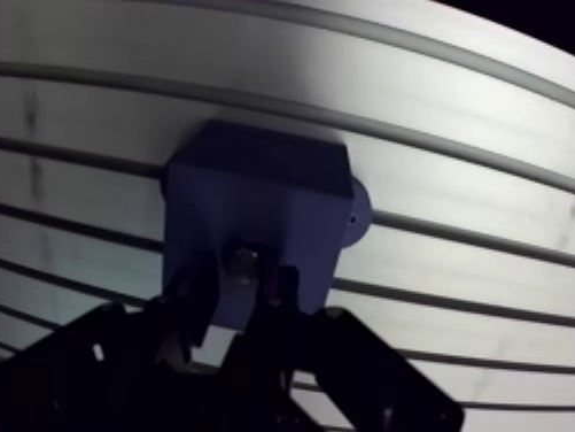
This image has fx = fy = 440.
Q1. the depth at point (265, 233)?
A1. approx. 175 mm

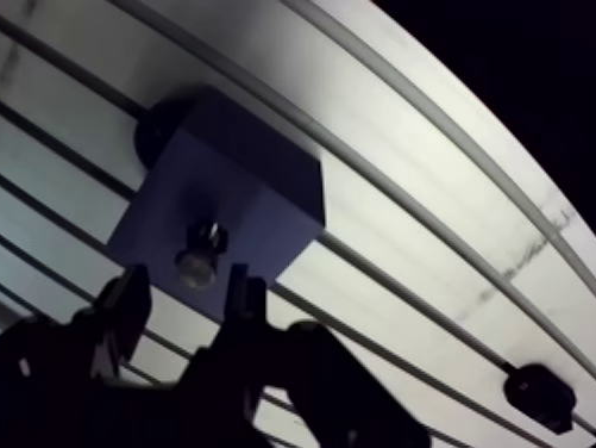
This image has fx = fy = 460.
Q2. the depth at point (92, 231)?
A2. approx. 282 mm

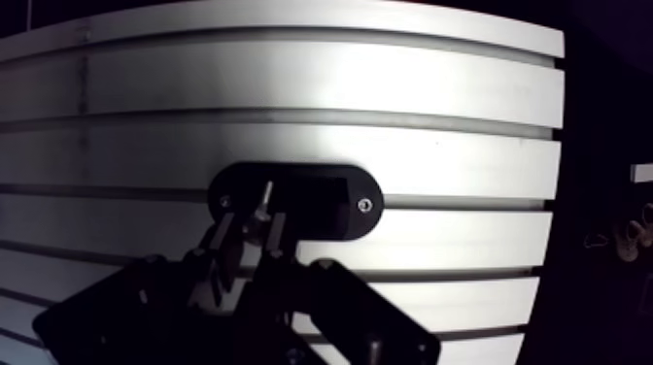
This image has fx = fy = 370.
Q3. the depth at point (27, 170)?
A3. approx. 220 mm

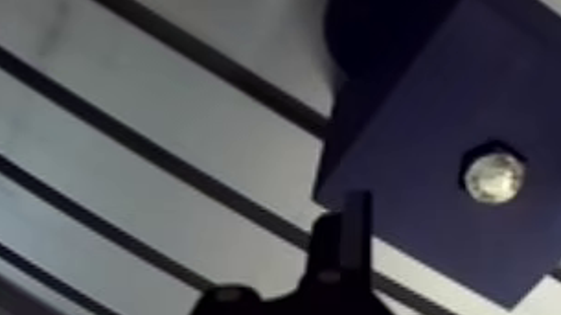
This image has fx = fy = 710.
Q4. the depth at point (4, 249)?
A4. approx. 339 mm

